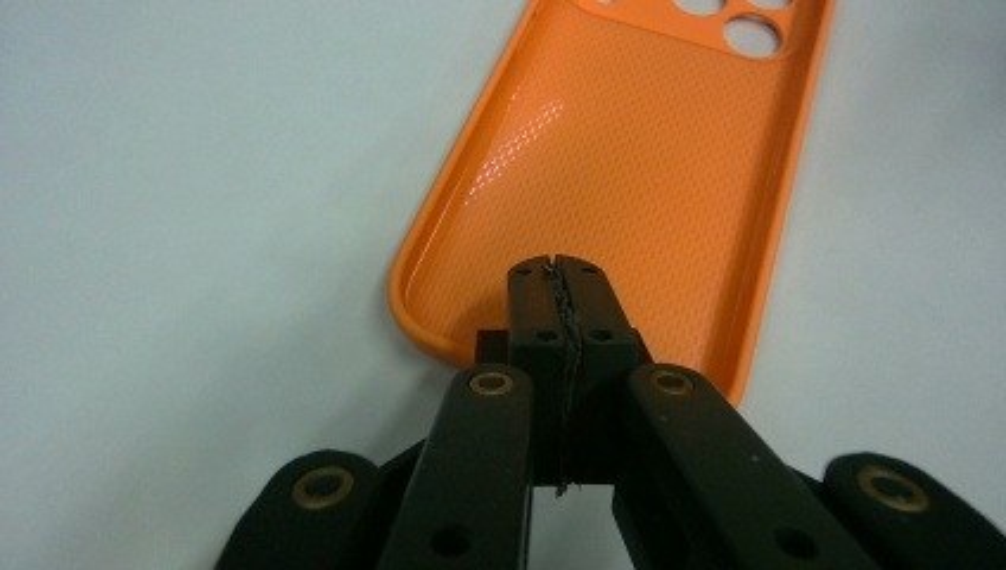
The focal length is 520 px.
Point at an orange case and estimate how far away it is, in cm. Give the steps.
Pixel: (620, 167)
Edge pixels: (459, 140), (784, 215)
Size in the image = √((784 - 459)² + (215 - 140)²) = 334 px
Physical size ≈ 7.9 cm
Distance = focal length × physical size / size in the image = 520 × 7.9 / 334 = 12.3 cm
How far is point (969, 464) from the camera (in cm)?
10.4
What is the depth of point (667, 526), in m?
0.057
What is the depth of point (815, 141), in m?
0.133
